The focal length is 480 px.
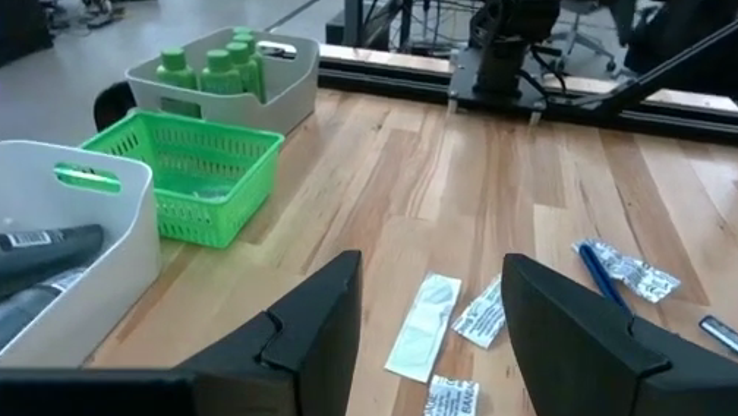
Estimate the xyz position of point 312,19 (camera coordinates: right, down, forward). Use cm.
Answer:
(-44.9, -151.3, 379.6)

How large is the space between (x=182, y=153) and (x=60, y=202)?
4.80 inches

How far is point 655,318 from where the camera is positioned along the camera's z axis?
1.114ft

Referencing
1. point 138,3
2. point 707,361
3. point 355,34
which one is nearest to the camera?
point 707,361

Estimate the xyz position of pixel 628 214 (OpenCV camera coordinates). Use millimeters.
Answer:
(251, 6, 444)

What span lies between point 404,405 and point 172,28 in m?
4.04

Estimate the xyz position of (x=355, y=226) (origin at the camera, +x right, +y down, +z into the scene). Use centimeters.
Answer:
(-1.2, 1.6, 41.7)

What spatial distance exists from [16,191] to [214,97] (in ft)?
0.56

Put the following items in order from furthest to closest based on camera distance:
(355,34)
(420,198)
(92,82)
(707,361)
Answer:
1. (92,82)
2. (355,34)
3. (420,198)
4. (707,361)

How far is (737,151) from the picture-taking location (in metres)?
0.56

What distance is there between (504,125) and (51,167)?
477 millimetres

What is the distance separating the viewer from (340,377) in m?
0.08

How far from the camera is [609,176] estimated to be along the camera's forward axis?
0.50m

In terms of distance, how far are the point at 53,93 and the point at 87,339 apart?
2993 mm

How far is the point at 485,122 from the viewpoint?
597mm

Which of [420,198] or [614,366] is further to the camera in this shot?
[420,198]

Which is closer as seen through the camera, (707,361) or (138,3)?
(707,361)

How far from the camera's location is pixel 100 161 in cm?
34.9

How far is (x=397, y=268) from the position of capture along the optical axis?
0.38m

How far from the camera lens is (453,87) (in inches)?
24.51

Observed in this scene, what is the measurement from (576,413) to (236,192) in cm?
32.5

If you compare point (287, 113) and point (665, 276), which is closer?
point (665, 276)

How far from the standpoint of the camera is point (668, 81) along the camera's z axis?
55.3cm
